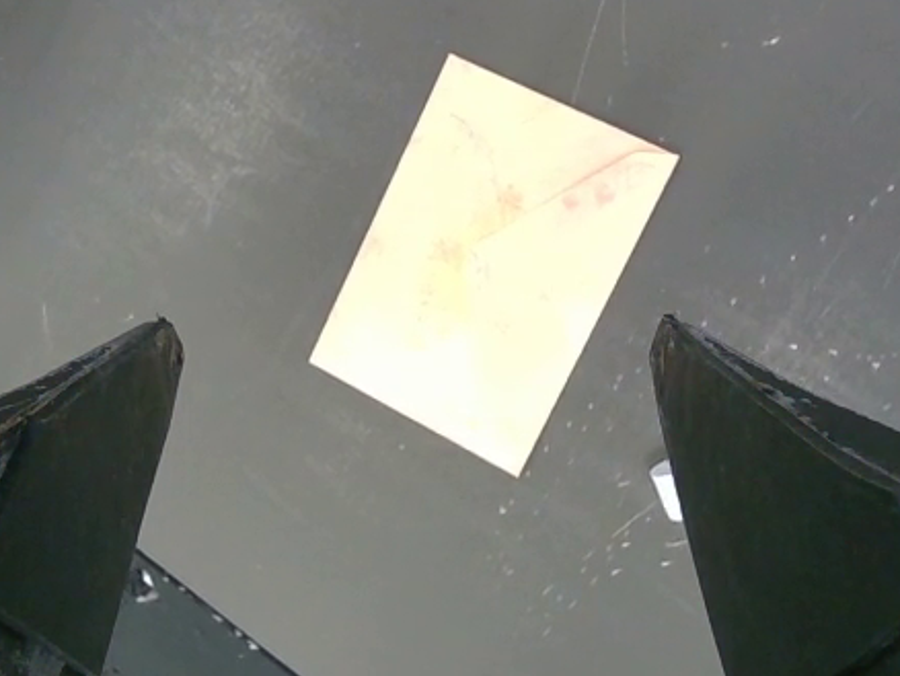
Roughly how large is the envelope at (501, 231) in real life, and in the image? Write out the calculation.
True size ~ 16.1 cm
Endpoints: (409, 416), (565, 105)
Apparent size = sqrt((565 - 409)**2 + (416 - 105)**2) = 348 px
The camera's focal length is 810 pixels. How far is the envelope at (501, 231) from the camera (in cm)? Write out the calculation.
Distance from the camera = focal length * true size / apparent size = 810 * 16.1 / 348 = 37.5 cm
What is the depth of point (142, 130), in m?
0.405
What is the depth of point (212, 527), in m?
0.407
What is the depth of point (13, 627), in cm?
9.1
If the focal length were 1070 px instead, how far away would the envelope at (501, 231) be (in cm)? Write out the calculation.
Distance from the camera = focal length * true size / apparent size = 1070 * 16.1 / 348 = 49.5 cm
